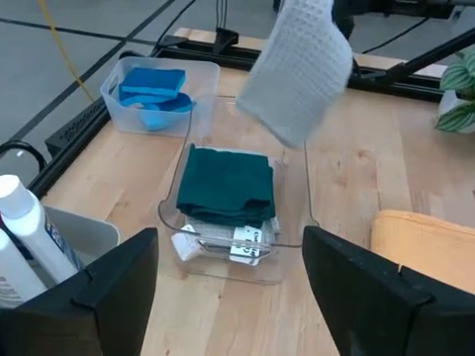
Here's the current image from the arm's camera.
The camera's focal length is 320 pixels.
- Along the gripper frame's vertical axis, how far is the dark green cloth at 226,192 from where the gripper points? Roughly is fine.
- 4 inches down.
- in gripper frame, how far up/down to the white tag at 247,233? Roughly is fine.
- 6 inches down.
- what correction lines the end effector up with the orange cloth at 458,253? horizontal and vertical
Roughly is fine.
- 12 inches to the right; 6 inches down.
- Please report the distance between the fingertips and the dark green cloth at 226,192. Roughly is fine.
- ~12 inches.
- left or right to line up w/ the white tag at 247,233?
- Right.
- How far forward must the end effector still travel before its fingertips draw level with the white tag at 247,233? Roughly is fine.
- ~10 inches.
